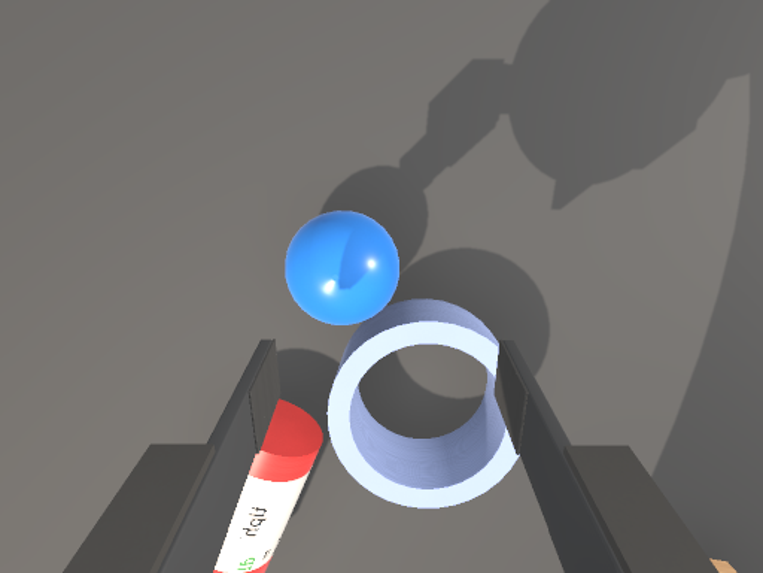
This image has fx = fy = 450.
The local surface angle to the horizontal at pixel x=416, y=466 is 90°.
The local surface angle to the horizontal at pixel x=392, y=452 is 90°.
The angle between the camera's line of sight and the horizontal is 79°.
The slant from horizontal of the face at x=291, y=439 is 90°.
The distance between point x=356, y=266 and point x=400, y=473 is 11.4 cm.
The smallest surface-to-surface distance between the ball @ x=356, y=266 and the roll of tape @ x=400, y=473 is 0.5 cm.
